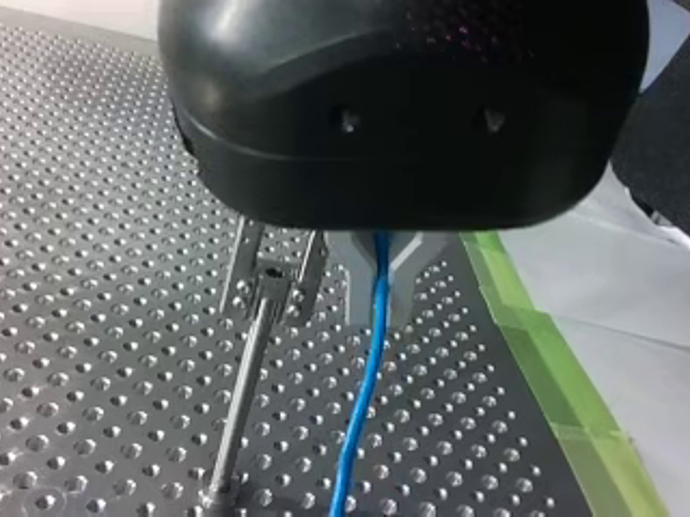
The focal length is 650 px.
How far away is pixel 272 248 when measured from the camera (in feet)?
1.547

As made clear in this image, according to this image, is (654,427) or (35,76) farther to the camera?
(35,76)

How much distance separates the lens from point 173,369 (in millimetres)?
344

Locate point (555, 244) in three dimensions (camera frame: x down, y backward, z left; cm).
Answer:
(-1.3, -62.6, -19.9)

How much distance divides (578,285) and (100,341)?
1.300 ft

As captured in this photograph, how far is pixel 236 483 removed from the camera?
0.289m

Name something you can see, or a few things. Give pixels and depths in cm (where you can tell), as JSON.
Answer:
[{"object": "upright post", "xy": [240, 399], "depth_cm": 25.4}, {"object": "blue cable", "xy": [361, 401]}]

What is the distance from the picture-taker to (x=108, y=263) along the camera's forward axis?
406 mm

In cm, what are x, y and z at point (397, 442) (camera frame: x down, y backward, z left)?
(9.7, -34.3, -2.8)

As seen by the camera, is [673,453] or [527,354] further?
[527,354]

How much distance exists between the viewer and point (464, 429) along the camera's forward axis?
1.199 feet

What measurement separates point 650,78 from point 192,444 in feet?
2.789

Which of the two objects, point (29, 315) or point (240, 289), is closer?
point (240, 289)

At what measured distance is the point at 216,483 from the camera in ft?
0.914

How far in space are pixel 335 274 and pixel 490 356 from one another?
4.73 inches

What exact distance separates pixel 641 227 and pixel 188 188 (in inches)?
21.36

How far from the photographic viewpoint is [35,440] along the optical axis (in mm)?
288

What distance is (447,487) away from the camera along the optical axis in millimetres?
327
